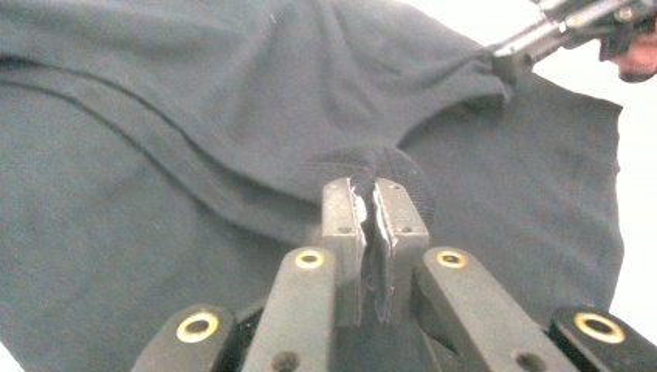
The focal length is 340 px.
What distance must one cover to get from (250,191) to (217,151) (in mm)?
27

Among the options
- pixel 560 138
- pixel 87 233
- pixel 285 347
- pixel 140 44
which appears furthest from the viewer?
pixel 560 138

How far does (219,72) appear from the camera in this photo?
196mm

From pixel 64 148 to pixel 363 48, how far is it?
0.629ft

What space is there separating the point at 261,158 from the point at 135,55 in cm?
10.1

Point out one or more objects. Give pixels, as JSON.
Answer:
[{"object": "black cloth", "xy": [403, 166]}]

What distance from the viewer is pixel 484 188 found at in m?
0.20

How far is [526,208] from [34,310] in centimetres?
23.7

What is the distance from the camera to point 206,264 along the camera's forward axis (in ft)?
0.41

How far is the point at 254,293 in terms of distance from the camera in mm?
121

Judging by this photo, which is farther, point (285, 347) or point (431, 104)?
point (431, 104)

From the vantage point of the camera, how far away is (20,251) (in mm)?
129

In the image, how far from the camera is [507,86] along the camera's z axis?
23.2 cm

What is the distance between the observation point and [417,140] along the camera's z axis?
0.21m

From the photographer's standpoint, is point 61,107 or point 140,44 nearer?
point 61,107

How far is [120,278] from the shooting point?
0.425 ft

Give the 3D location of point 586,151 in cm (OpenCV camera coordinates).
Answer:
(18.6, -2.5, 24.1)

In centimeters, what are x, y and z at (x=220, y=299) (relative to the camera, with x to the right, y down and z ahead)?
(-3.7, 3.9, 11.5)
